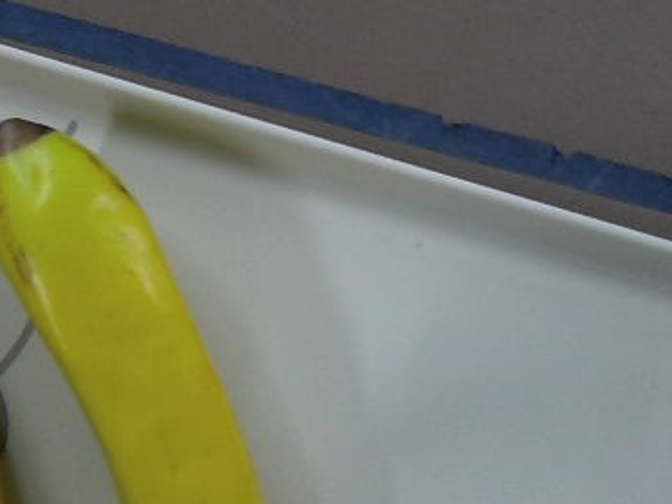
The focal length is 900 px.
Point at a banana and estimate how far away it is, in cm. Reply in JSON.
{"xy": [80, 255], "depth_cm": 18.8}
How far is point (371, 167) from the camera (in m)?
0.22
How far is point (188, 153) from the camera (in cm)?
22.9
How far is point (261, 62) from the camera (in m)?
0.24
